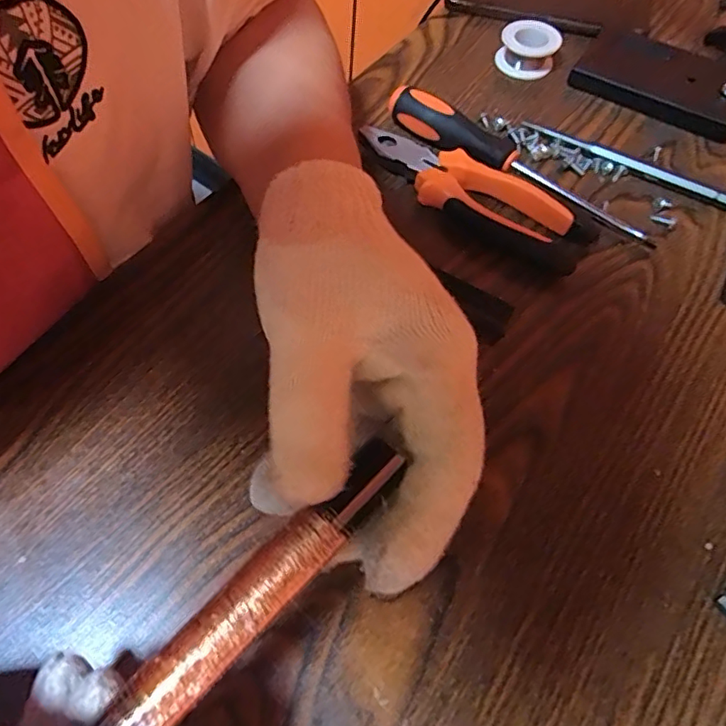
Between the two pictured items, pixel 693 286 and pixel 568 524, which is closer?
pixel 568 524

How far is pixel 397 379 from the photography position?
0.646 feet

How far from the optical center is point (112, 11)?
0.22 meters

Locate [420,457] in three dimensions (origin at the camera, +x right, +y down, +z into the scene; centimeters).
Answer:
(1.9, 3.1, 19.4)

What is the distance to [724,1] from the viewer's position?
1.544ft

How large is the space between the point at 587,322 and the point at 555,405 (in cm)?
5.7

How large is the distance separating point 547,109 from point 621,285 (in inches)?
6.53

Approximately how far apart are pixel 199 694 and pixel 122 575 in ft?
0.33

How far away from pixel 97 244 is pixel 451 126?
237 millimetres

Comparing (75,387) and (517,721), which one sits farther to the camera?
(75,387)

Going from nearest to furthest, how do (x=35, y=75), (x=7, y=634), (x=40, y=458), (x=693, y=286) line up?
(x=35, y=75) < (x=7, y=634) < (x=40, y=458) < (x=693, y=286)

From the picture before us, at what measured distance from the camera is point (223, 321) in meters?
0.30

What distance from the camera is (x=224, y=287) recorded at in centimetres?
31.5

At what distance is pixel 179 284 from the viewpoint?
319 mm

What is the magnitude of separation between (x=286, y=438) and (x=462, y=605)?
12.6 cm

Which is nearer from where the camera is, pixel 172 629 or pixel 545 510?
pixel 172 629

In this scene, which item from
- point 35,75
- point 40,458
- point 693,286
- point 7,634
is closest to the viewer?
point 35,75

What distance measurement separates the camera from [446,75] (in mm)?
426

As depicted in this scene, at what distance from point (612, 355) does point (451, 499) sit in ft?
0.55

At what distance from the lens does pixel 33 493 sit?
0.26 meters

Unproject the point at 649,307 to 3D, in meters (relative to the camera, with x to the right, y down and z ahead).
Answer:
(0.161, -0.033, 0.328)

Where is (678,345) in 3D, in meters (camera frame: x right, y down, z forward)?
(0.168, -0.011, 0.314)

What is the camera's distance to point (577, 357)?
1.012 ft
